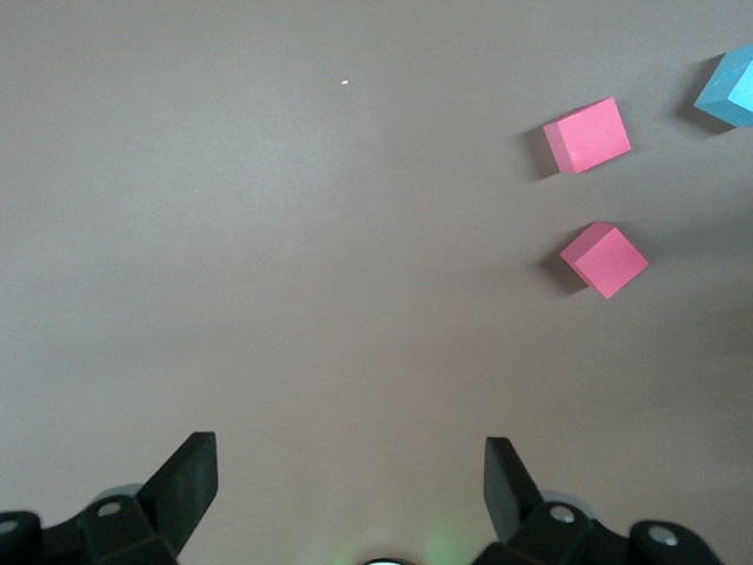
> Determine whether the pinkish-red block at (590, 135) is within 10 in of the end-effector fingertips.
No.
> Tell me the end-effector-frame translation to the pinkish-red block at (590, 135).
9.1 in to the right, then 7.6 in up, then 13.1 in forward.
